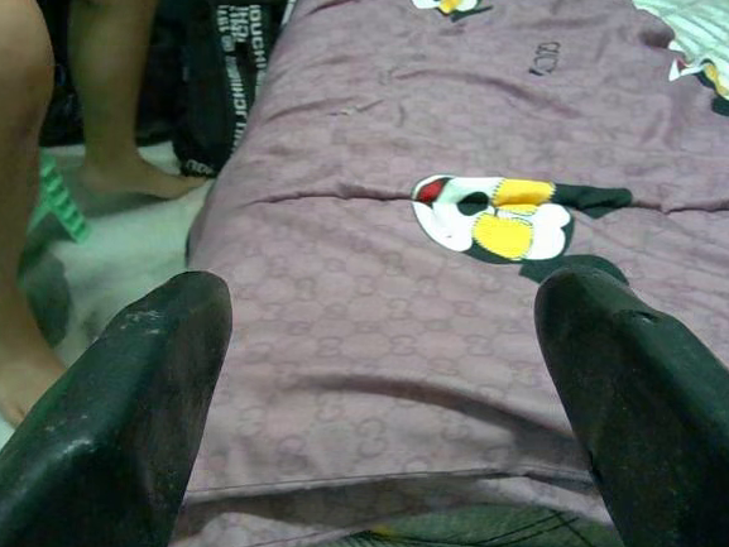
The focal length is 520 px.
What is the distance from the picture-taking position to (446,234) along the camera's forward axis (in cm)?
31.9

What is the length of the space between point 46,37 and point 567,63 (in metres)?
0.50

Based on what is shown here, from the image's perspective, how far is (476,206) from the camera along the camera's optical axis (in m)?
0.34

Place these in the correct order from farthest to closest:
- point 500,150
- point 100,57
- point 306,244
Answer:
point 100,57, point 500,150, point 306,244

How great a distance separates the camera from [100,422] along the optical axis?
0.06 metres

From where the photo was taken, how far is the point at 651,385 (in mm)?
67

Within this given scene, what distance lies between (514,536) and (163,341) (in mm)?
249

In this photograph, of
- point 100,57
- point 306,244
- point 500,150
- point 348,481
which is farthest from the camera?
point 100,57

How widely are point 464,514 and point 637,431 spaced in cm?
20.5

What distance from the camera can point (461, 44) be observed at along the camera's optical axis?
0.56m

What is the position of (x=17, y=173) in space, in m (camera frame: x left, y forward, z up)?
(0.352, 0.506, 0.101)

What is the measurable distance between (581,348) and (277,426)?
16.4cm

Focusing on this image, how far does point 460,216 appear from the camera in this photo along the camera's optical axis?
331 millimetres

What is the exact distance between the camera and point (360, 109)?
0.44 m

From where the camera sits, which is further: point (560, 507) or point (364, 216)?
point (364, 216)

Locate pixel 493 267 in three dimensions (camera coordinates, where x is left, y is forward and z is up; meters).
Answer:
(-0.074, 0.295, 0.004)

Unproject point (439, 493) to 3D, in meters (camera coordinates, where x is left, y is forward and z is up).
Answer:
(-0.033, 0.226, -0.097)

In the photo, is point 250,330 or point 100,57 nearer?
point 250,330

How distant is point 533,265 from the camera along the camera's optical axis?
296 mm

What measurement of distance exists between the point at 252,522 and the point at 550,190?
0.870 ft

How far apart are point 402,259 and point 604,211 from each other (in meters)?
0.14

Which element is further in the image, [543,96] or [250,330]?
[543,96]

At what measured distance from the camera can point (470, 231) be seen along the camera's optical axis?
32.0cm
